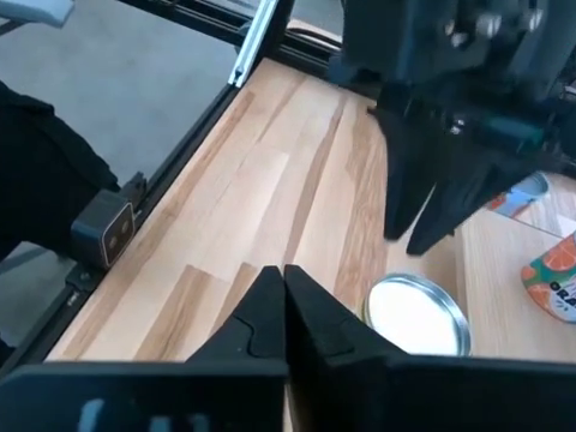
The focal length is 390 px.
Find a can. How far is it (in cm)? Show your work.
Pixel: (570, 276)
Edge pixels: (568, 237), (568, 322)
Span in pixels = 322 - 237 = 85 px
Physical span ~ 7.4 cm
Depth = focal length * physical span / span in pixels = 390 * 7.4 / 85 = 34.0 cm
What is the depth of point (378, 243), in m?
0.413
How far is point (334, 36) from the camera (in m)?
0.675
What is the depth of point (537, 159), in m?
0.175
